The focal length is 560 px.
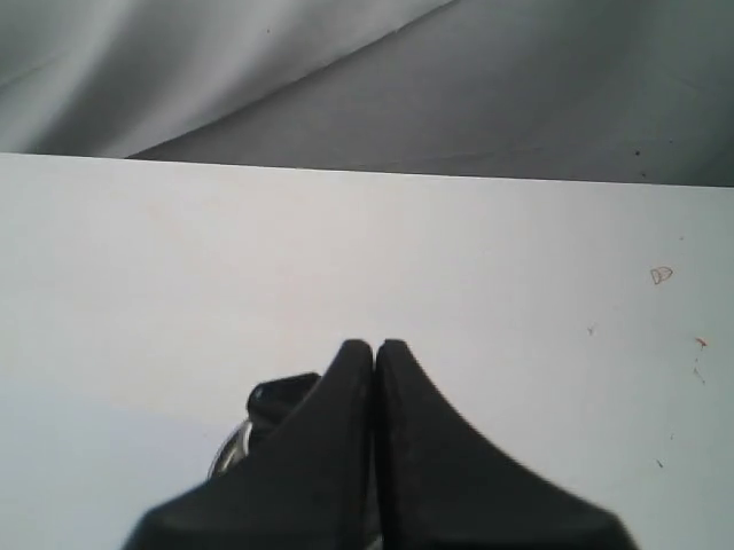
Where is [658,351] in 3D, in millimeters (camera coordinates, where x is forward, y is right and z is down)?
(362, 186, 64)

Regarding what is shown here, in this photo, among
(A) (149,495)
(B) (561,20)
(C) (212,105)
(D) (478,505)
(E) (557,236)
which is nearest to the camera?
(D) (478,505)

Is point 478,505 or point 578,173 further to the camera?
point 578,173

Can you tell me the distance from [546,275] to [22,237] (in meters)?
0.492

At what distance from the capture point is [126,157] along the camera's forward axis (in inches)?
40.14

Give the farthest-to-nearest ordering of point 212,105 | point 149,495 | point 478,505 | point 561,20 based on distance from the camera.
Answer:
point 212,105, point 561,20, point 149,495, point 478,505

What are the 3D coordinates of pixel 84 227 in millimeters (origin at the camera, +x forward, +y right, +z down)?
(564, -279, -23)

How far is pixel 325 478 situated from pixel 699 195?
21.28 inches

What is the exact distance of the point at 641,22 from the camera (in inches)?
28.17

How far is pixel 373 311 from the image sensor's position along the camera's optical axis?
420 millimetres

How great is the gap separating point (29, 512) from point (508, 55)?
729 mm

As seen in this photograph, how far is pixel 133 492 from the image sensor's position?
1.012 ft

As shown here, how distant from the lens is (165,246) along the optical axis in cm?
52.0

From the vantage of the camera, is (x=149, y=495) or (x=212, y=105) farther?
(x=212, y=105)

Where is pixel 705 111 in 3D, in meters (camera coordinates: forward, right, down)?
(0.753, 0.448, -0.184)

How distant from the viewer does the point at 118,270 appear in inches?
19.37

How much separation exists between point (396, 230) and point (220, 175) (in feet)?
0.778

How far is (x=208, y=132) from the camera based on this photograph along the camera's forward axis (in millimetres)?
951

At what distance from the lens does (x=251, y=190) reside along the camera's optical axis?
0.599 m

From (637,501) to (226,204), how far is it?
439 millimetres

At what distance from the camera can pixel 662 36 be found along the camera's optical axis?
2.358 ft

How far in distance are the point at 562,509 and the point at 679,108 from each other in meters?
0.833
